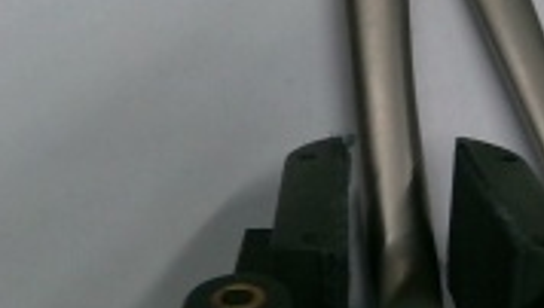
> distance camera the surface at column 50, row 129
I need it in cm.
12.6cm or so.
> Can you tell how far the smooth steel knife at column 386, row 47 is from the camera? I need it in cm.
I'd say 12.3cm.
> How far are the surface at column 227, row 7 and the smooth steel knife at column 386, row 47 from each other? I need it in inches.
I'd say 1.3in.
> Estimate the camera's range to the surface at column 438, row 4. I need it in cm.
About 13.2cm from the camera.
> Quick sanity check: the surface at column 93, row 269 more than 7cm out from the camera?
Yep
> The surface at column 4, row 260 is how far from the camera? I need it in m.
Roughly 0.117m.
